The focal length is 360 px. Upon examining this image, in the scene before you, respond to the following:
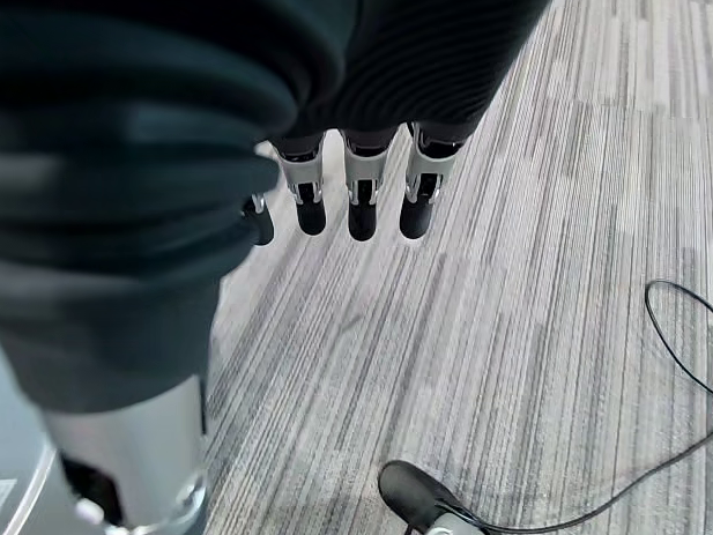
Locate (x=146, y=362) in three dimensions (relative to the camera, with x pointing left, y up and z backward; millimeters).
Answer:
(40, -18, -68)

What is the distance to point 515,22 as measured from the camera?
70mm

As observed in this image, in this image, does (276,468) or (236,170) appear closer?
(236,170)

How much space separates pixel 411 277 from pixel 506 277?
0.16 m

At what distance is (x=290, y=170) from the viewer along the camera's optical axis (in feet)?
0.50

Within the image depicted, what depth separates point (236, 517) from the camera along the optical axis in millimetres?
492

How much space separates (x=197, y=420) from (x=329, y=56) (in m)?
0.10

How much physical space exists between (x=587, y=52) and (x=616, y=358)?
2.272 feet

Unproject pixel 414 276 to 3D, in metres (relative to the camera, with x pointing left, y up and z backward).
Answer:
(-0.102, -0.017, -0.651)

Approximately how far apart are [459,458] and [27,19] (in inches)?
23.76

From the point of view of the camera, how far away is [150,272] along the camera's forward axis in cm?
5.8

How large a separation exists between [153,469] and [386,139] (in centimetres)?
11.2

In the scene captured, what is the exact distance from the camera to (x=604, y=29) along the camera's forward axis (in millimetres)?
883

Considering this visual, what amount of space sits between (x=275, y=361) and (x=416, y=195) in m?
0.49

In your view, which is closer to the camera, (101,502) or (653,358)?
(101,502)

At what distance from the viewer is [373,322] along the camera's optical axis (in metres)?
0.61

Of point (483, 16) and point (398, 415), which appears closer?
point (483, 16)

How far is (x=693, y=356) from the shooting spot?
56.5 centimetres

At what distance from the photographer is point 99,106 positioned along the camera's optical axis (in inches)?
1.80

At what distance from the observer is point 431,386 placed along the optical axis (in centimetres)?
56.9

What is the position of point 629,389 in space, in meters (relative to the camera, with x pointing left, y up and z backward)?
(-0.405, -0.183, -0.553)
